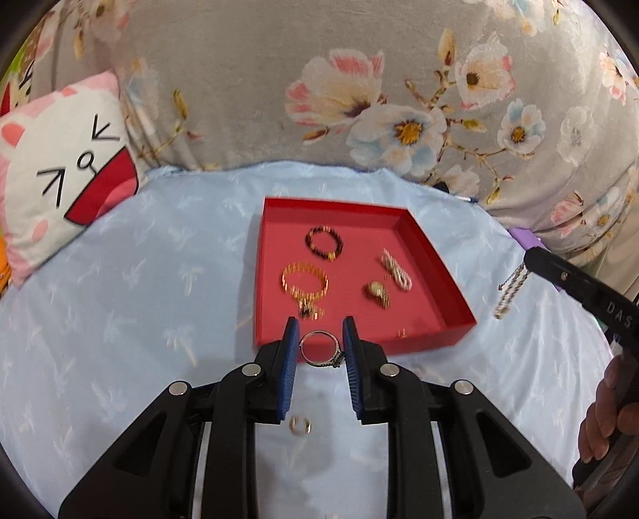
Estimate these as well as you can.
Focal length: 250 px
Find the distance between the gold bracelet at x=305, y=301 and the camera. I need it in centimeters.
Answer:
28.5 cm
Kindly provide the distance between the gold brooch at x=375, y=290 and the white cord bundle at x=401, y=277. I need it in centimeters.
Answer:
5.8 cm
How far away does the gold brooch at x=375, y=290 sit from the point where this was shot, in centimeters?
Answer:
30.1 cm
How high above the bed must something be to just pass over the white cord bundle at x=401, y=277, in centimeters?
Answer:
1.5 cm
